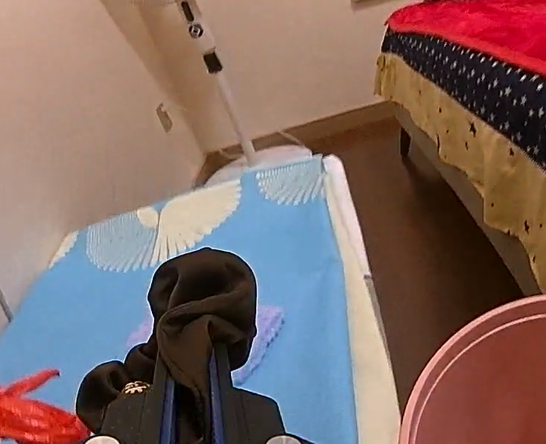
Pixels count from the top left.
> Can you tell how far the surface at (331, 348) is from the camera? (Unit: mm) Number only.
343
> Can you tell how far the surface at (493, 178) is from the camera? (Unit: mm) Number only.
575
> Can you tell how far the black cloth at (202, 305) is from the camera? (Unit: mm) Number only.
121
